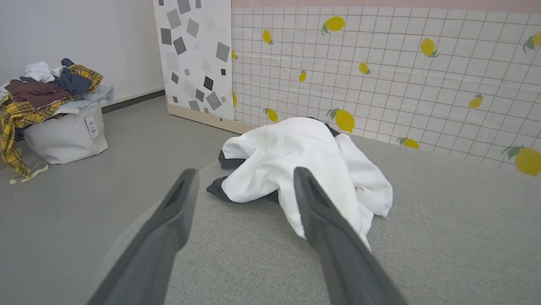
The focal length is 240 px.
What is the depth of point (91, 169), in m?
1.16
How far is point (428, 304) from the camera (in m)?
0.21
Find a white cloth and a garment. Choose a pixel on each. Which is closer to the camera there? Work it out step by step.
White cloth: at (291, 144), depth ~ 29.9 cm
Garment: at (37, 93), depth ~ 97.9 cm
Compare the depths: 29.9 < 97.9
Closer to the camera: white cloth
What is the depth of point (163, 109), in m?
1.84
